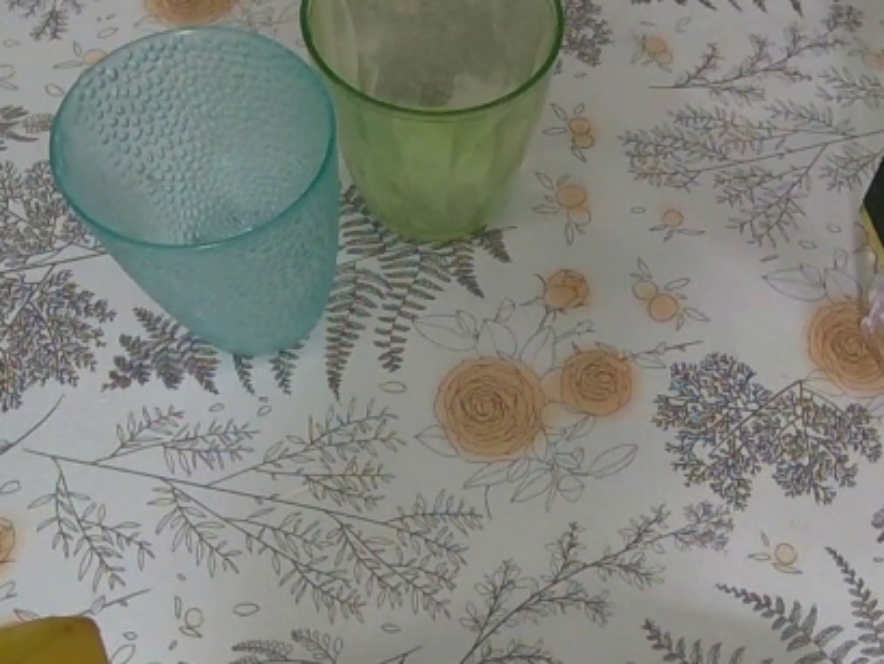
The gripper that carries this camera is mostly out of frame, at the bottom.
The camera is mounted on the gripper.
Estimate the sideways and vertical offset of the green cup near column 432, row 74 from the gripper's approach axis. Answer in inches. left: 1.2in, up: 1.0in
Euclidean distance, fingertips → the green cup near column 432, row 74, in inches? 10.6in
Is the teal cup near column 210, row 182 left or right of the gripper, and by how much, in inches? left: 4.3in
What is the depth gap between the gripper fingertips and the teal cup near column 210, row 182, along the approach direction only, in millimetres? 223mm
